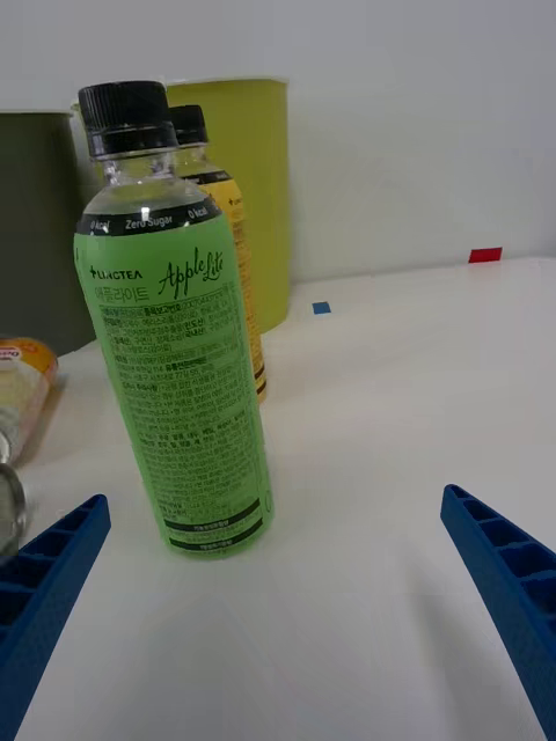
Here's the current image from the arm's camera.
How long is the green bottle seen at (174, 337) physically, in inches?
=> 7.8 inches.
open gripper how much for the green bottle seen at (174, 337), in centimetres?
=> 5.9 centimetres.
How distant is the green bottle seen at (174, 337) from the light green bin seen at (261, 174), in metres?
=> 0.294 metres.
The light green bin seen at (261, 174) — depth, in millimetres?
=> 410 millimetres.
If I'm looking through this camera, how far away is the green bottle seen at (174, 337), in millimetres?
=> 168 millimetres.
